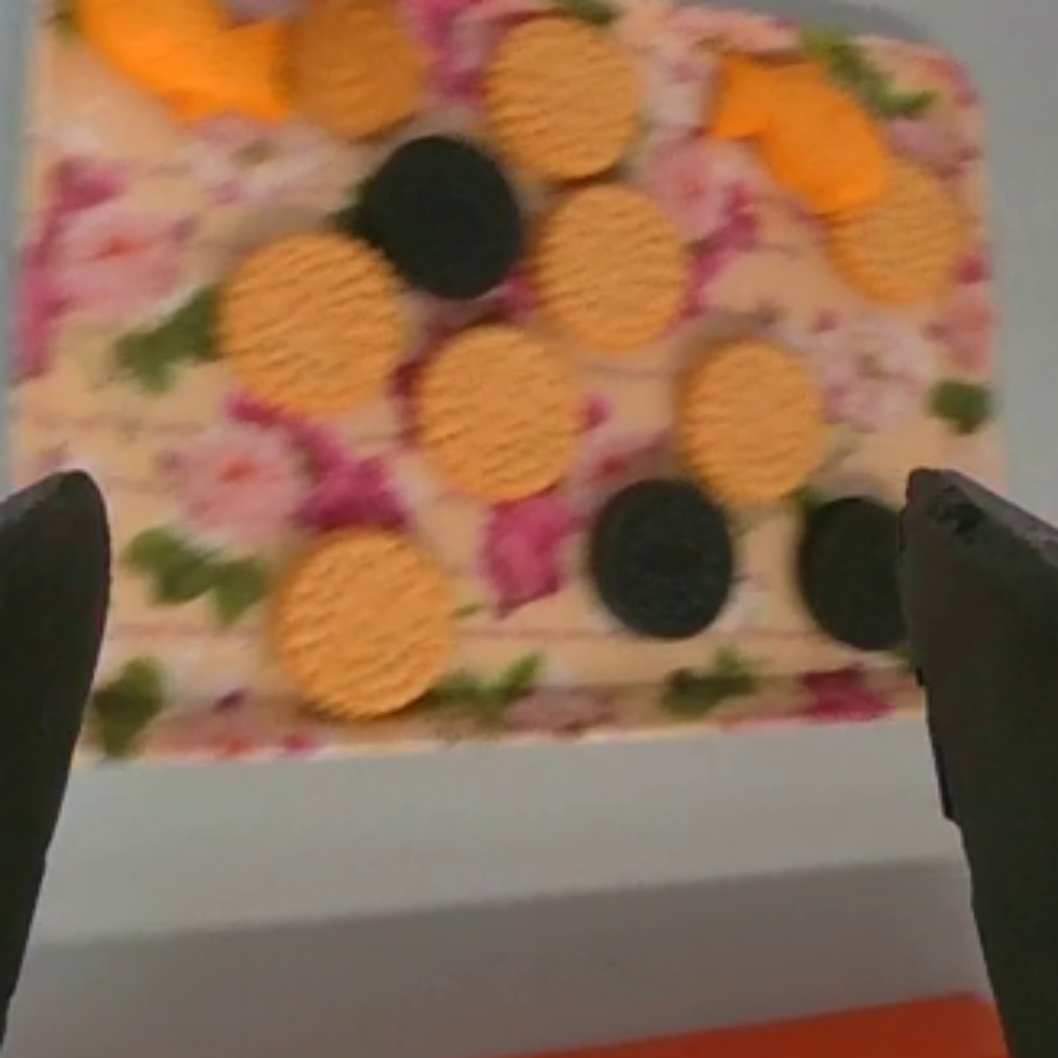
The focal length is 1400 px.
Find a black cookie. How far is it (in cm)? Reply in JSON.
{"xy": [664, 548], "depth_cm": 39.4}
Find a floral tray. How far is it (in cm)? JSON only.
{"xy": [237, 477], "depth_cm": 36.1}
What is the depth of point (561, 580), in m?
0.392
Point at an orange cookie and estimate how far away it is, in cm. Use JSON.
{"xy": [360, 619], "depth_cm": 36.0}
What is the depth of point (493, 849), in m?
0.378
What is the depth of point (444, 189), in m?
0.382
